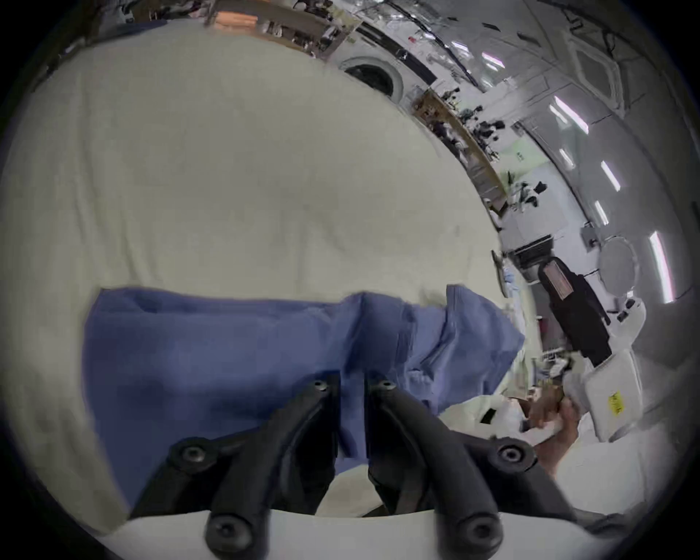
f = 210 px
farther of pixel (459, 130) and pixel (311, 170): pixel (459, 130)
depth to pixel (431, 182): 41 cm
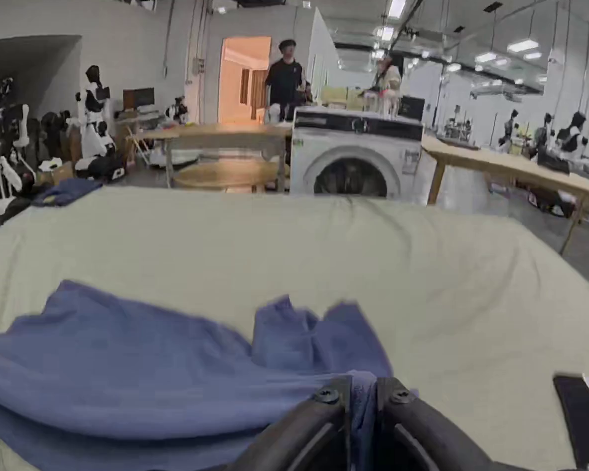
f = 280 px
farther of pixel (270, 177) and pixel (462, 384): pixel (270, 177)
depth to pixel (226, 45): 556 cm
